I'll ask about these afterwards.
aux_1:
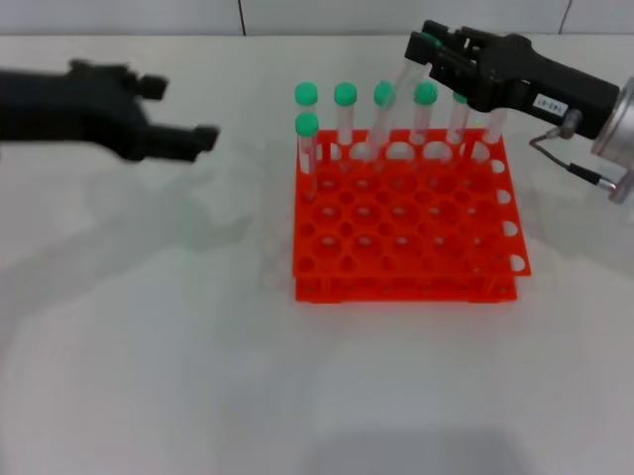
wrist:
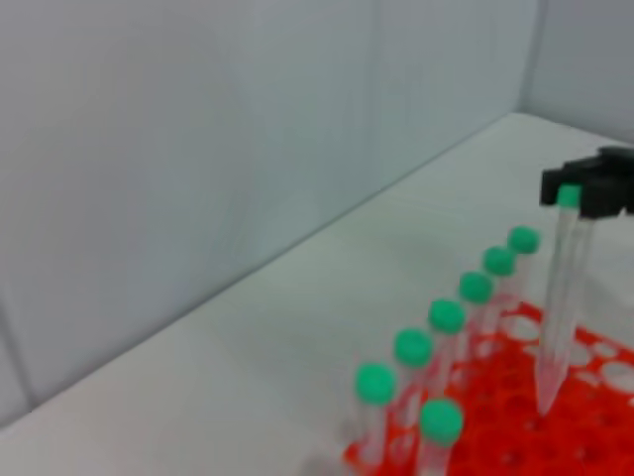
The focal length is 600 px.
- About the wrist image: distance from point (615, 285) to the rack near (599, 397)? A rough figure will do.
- About 20cm
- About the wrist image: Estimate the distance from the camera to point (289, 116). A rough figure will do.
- About 51cm
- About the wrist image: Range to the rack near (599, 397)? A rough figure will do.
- About 39cm
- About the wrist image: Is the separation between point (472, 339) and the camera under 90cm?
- Yes
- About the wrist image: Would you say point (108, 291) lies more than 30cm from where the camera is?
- Yes
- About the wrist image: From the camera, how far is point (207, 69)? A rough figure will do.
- About 42cm
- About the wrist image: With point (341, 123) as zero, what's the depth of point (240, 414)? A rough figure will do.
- About -14cm
